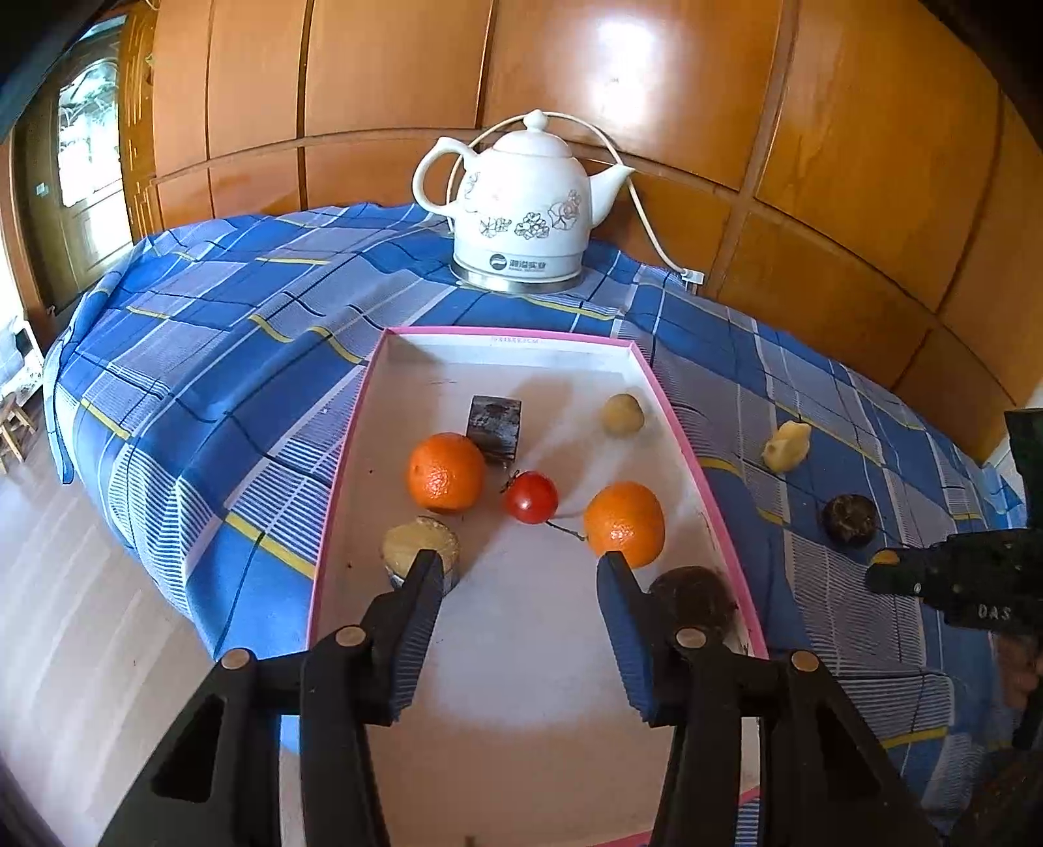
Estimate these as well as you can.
which of the pink-rimmed tray and the blue checked cloth does the camera see from farther away
The blue checked cloth is further.
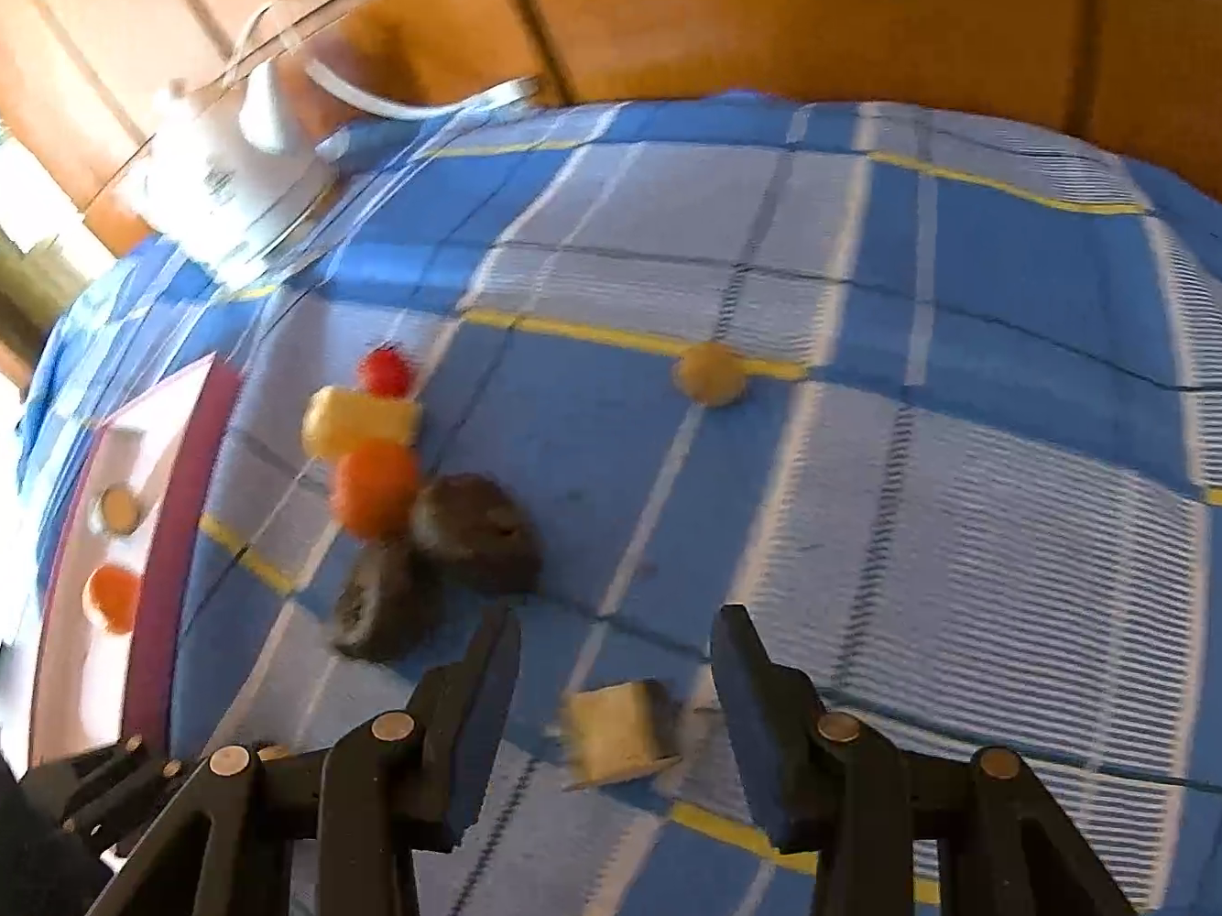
which of the red tomato at <384, 372> and the dark brown wrinkled fruit at <470, 529> does the camera see from farther away
The red tomato is further.
